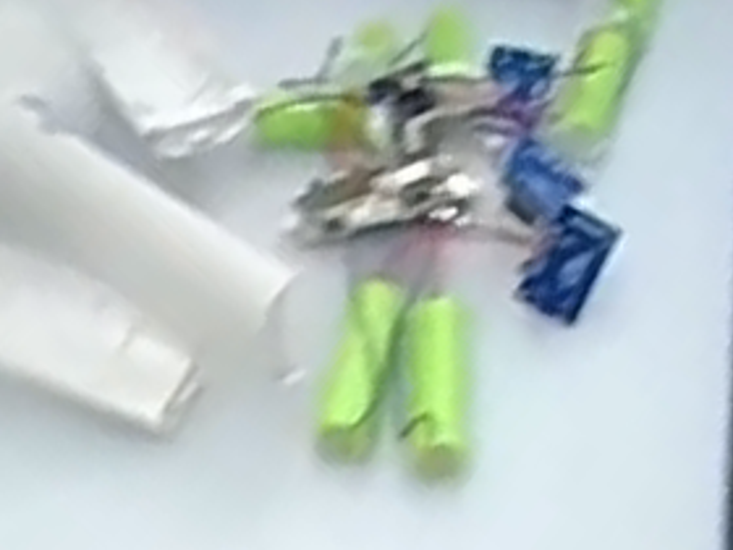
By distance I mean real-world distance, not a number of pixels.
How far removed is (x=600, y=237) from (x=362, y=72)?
0.298 feet

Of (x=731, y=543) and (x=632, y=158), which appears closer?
(x=731, y=543)

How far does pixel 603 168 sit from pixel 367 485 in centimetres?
12.4

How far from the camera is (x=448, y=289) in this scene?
44.3 cm

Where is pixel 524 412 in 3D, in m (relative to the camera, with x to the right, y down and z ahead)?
(0.039, 0.034, 0.428)

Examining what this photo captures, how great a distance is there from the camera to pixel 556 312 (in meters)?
0.445

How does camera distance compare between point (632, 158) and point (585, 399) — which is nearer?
point (585, 399)

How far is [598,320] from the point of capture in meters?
0.445

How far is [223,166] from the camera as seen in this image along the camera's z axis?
51.2cm

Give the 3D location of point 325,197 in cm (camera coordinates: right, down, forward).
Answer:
(-1.1, -2.1, 47.4)

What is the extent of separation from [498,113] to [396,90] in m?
0.036

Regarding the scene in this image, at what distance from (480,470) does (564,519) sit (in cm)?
2.4

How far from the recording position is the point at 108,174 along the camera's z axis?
1.383ft

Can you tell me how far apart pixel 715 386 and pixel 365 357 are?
0.089 meters

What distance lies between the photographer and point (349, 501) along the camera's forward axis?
1.365ft

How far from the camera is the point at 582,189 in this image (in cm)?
47.7

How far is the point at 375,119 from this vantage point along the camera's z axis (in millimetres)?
473

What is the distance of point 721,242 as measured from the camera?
0.453m

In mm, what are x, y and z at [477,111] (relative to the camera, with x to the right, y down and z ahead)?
(32, -47, 494)

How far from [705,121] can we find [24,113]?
194 millimetres
